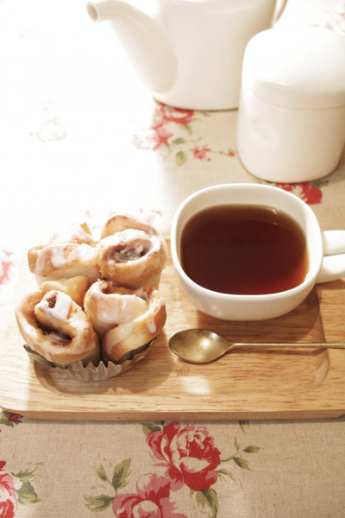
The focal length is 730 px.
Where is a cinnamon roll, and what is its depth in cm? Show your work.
Location: (57, 326)
Edges: (28, 294), (94, 363)
Span in the image = sqrt((94 - 28)**2 + (363 - 294)**2) = 95 px
Actual span ~ 5.0 cm
Depth = focal length * actual span / span in the image = 730 * 5.0 / 95 = 38.4 cm
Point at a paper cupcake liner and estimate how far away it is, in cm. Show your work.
Location: (91, 368)
Edges: (33, 361), (143, 357)
Span in the image = sqrt((143 - 33)**2 + (361 - 357)**2) = 110 px
Actual span ~ 6.1 cm
Depth = focal length * actual span / span in the image = 730 * 6.1 / 110 = 40.5 cm
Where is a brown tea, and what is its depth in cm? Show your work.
Location: (244, 249)
Edges: (180, 243), (307, 255)
Span in the image = sqrt((307 - 180)**2 + (255 - 243)**2) = 128 px
Actual span ~ 7.9 cm
Depth = focal length * actual span / span in the image = 730 * 7.9 / 128 = 45.1 cm
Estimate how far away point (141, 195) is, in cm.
54.9
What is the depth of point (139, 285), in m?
0.404
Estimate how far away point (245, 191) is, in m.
0.452
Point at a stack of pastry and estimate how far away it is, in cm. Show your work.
Location: (96, 293)
Edges: (37, 352), (156, 231)
Span in the image = sqrt((156 - 37)**2 + (352 - 231)**2) = 170 px
Actual span ~ 9.1 cm
Depth = focal length * actual span / span in the image = 730 * 9.1 / 170 = 39.1 cm
